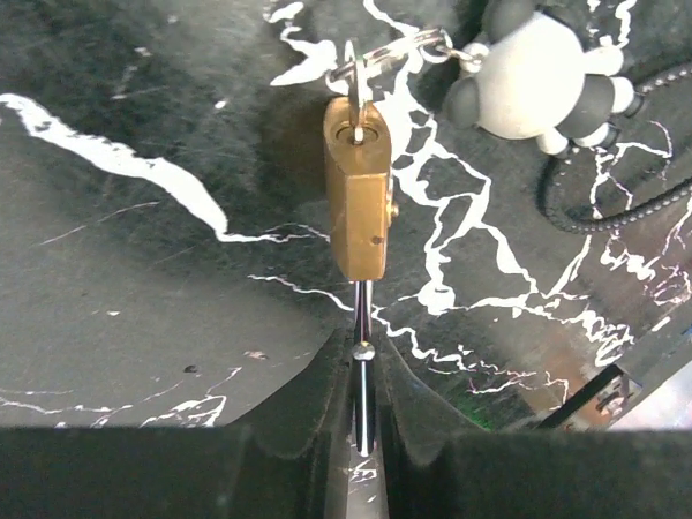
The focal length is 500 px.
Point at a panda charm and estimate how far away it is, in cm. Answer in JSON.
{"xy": [538, 91], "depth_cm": 10.5}
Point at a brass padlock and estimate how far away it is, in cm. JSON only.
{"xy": [358, 162], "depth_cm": 9.6}
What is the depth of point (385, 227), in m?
0.10
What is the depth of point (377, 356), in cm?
12.1
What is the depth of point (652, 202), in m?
0.18
